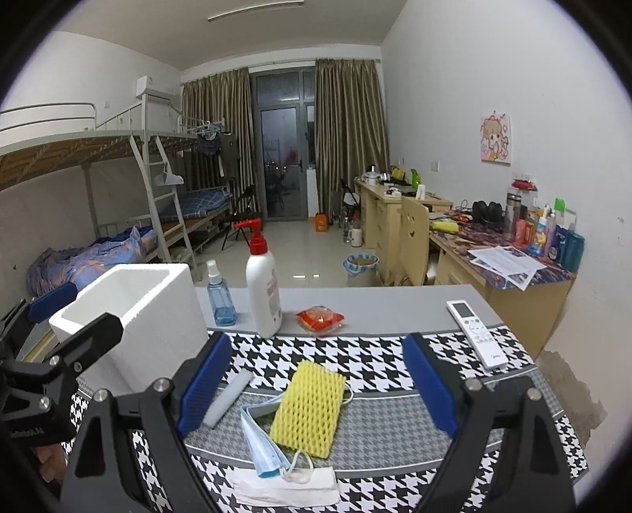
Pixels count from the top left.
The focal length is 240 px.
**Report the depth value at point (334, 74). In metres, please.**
About 2.86 m

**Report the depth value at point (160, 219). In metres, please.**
About 2.75 m

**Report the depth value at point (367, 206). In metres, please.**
About 2.56 m

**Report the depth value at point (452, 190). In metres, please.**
About 1.65 m

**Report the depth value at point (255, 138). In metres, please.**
About 3.43 m

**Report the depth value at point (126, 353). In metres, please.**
About 0.17 m

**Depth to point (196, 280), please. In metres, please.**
About 2.22 m

